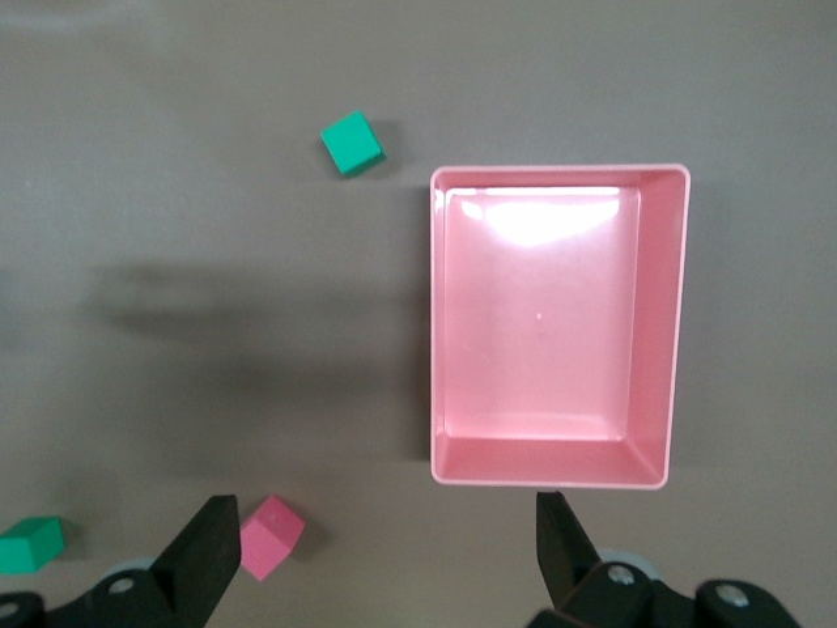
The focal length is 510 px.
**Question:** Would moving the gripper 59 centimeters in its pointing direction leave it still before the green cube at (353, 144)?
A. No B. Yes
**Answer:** A

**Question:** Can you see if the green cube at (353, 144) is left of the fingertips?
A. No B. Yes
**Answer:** B

